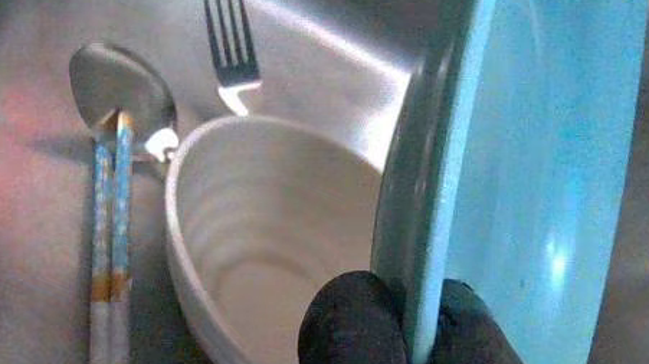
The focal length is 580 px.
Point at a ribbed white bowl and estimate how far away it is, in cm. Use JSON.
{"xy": [259, 249], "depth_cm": 26.8}
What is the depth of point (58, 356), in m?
0.202
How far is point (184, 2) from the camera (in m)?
0.295
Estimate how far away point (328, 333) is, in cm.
7.3
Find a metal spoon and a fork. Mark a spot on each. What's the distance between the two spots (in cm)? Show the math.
Metal spoon: at (123, 84), depth ≈ 24.8 cm
Fork: at (236, 72), depth ≈ 29.3 cm
Difference across the image ≈ 4.4 cm
Depth difference = 29.3 - 24.8 = 4.5 cm
Straight-line distance = √(difference across the image² + depth difference²) = √(4.4² + 4.5²) = 6.3 cm
